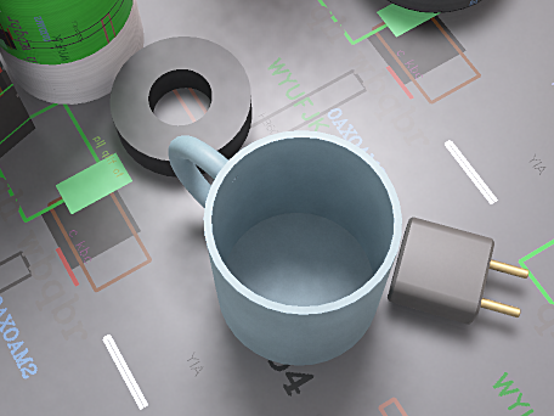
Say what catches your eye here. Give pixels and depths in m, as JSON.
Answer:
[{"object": "mug", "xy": [294, 240], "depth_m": 0.444}]

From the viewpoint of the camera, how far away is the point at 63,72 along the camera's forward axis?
0.447m

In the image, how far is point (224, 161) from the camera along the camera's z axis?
0.381 meters

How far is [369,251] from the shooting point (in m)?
0.431

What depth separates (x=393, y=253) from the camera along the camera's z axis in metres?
0.355

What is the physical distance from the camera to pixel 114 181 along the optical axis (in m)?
0.460

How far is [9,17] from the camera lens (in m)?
0.404

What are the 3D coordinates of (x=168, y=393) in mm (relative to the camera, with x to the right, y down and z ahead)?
(-49, 84, 420)

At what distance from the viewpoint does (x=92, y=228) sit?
0.450 metres

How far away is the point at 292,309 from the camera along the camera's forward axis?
13.64 inches
